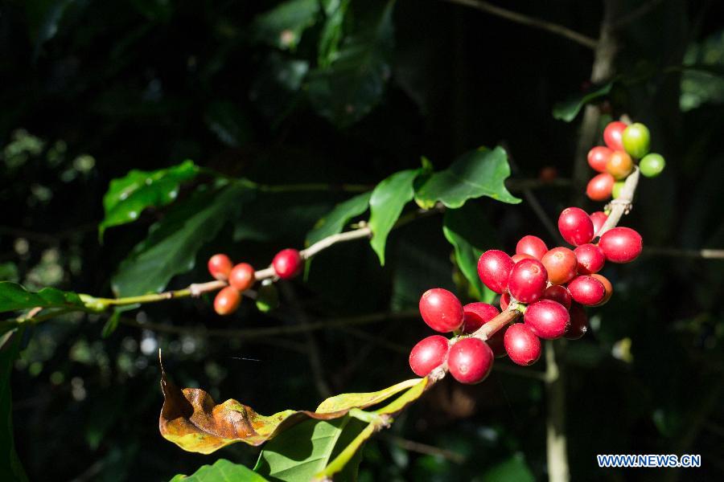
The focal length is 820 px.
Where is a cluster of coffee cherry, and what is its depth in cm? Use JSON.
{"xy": [525, 294], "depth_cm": 25.3}
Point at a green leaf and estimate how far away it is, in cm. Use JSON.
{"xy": [175, 241], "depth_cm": 43.9}
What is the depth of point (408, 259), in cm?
51.5
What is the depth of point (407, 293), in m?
0.514
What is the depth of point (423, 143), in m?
0.558
